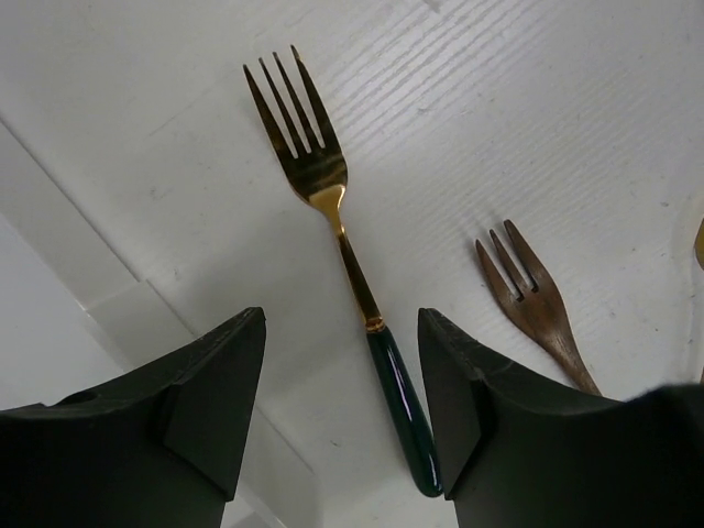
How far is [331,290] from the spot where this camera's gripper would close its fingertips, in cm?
3.0

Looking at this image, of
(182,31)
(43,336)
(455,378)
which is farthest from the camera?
(43,336)

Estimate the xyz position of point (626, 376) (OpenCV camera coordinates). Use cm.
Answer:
(12.0, 4.7, 18.9)

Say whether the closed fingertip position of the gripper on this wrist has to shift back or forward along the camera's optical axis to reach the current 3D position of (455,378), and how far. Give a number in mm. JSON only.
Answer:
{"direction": "back", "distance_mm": 58}

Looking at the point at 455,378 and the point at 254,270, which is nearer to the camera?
the point at 455,378

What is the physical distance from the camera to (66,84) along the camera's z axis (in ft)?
0.522

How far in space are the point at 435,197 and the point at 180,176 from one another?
0.100 meters

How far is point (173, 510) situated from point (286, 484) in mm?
129

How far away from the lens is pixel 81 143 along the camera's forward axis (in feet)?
0.538

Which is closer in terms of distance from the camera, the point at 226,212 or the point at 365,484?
the point at 226,212

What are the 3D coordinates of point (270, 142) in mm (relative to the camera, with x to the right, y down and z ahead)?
(-33, -49, 165)

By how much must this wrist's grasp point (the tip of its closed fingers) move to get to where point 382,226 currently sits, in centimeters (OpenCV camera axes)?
(1.7, -3.4, 2.3)

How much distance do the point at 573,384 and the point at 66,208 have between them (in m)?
0.224

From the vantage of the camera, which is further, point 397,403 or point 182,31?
point 397,403

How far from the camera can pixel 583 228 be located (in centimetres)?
17.4

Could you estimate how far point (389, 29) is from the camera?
157 millimetres

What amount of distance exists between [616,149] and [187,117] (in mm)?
167

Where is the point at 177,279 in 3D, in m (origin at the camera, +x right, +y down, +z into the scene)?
(-0.073, 0.004, 0.176)

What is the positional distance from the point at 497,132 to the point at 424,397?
0.377ft

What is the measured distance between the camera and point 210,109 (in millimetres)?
162

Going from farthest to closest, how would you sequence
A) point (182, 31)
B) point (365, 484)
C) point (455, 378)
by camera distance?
point (365, 484)
point (182, 31)
point (455, 378)

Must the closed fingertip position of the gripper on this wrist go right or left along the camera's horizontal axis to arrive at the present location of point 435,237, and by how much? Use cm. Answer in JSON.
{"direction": "right", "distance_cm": 3.8}

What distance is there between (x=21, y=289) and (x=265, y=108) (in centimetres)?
12.4

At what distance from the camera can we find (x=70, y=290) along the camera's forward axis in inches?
6.85

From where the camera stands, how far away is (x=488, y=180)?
170 millimetres

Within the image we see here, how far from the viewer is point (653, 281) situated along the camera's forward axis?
0.589 ft

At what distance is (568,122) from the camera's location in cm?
16.5
